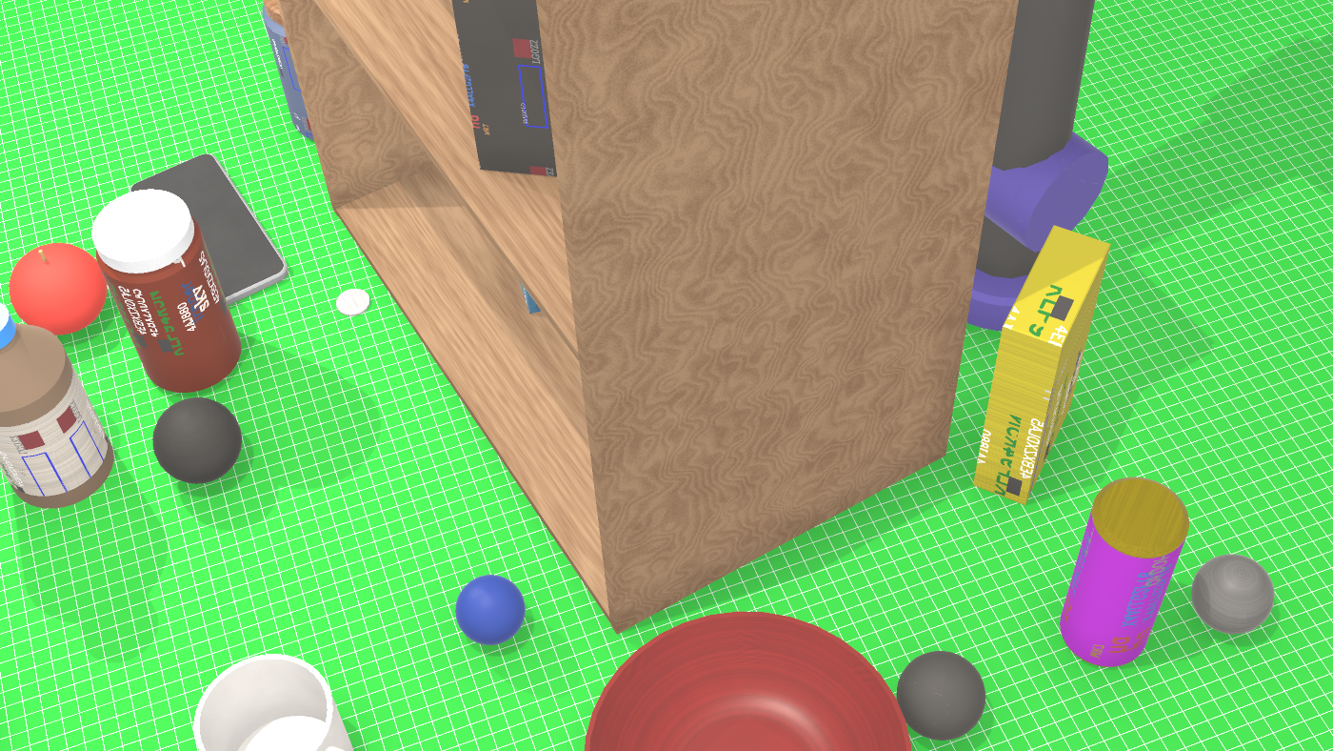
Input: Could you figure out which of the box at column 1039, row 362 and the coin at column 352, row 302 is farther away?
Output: The coin
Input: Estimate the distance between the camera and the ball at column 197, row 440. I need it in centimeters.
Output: 113.4cm
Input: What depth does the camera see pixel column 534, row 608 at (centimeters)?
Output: 110.8cm
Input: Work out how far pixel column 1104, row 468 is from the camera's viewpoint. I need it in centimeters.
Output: 115.8cm
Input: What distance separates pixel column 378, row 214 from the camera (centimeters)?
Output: 130.6cm
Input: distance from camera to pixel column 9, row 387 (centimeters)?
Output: 107.8cm
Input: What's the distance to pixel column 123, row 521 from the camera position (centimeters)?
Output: 115.8cm
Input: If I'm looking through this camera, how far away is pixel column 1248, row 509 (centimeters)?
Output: 113.5cm
